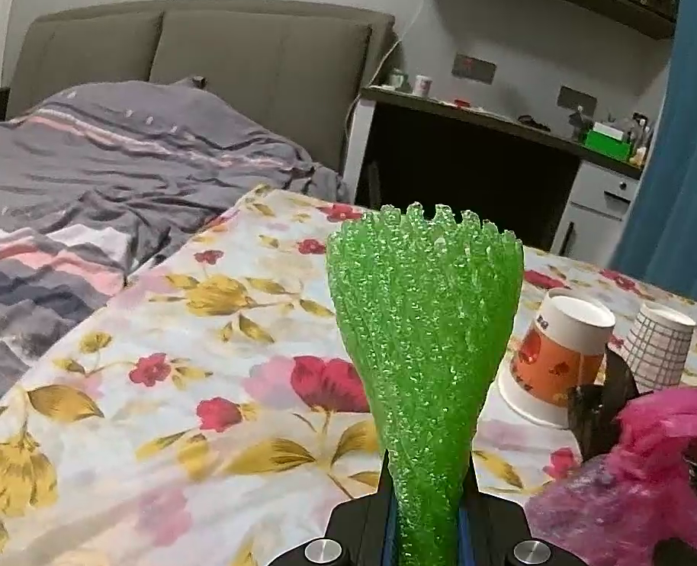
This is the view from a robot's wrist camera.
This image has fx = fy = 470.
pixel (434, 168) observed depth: 167.6 cm
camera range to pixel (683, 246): 97.9 cm
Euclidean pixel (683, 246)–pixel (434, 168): 93.9 cm
